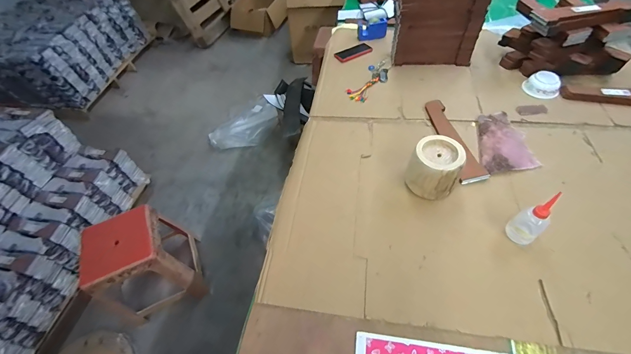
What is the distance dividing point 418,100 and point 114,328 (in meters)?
1.630

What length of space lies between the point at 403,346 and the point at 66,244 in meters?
1.483

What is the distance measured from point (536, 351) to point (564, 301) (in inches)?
5.27

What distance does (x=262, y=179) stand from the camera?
70.05 inches

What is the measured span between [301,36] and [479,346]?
232.5 centimetres

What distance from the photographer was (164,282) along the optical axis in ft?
4.606

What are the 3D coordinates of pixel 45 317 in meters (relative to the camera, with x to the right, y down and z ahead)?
(-1.134, 0.589, 1.195)

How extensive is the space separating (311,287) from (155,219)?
806mm

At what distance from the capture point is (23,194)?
131.1 cm

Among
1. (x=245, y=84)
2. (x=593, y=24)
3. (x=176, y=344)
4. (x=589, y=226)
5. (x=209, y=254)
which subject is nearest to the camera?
(x=589, y=226)

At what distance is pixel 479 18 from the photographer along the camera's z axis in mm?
1027

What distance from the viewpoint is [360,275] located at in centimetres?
69.6

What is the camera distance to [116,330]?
50.68 inches

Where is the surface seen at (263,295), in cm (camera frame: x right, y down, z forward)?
(-12.6, 28.7, 68.6)

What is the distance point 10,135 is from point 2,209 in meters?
0.338

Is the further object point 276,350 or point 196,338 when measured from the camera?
point 196,338

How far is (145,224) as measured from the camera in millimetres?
1118

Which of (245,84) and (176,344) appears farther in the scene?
(245,84)

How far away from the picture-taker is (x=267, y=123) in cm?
199.8

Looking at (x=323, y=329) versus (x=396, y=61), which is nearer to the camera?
(x=323, y=329)

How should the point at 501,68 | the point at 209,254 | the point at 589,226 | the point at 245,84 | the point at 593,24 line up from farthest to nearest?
the point at 245,84 > the point at 209,254 > the point at 501,68 > the point at 593,24 > the point at 589,226

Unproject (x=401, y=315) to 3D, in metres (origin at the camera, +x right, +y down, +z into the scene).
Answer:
(0.190, 0.308, 0.634)

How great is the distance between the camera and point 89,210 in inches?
54.01
